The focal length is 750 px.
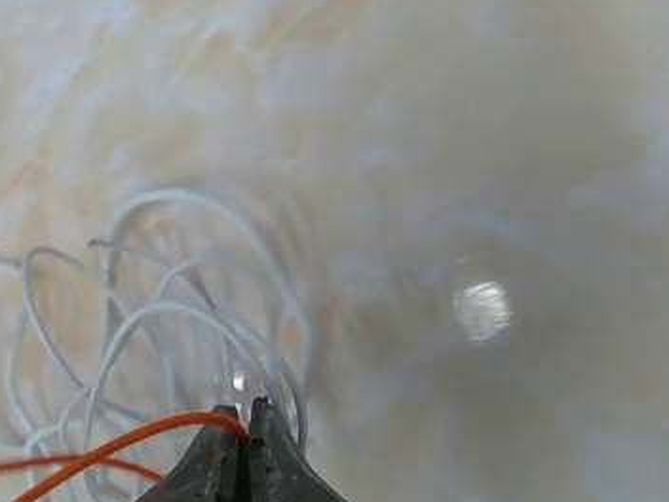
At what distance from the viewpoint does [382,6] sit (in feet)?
0.549

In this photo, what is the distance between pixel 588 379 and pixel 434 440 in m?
0.035

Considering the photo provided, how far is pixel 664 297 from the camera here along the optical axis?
0.146 meters

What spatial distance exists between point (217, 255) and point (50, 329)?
0.199 ft

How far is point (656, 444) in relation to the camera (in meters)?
0.146

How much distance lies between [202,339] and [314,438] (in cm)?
3.8

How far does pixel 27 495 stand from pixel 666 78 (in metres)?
0.196

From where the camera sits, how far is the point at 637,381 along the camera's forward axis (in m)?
0.147

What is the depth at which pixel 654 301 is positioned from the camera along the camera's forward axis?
14.6 cm

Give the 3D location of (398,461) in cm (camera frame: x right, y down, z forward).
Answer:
(1.4, 4.7, 16.6)

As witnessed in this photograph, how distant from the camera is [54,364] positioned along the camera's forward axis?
0.206 m

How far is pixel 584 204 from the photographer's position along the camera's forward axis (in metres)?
0.151

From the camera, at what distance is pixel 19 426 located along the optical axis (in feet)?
0.695

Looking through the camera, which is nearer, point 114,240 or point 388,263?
point 388,263

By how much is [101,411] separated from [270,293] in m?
0.063

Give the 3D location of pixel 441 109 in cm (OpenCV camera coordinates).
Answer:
(2.2, -2.9, 16.2)

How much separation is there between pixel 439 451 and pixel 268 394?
4.3cm

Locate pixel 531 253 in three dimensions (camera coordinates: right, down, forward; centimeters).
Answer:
(3.9, 0.1, 15.5)

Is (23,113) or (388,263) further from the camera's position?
(23,113)

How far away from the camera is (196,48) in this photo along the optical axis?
18.6 centimetres

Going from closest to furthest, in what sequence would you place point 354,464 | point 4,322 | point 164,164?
1. point 354,464
2. point 164,164
3. point 4,322

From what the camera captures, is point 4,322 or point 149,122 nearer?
point 149,122

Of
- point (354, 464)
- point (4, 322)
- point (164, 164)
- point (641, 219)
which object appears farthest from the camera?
point (4, 322)
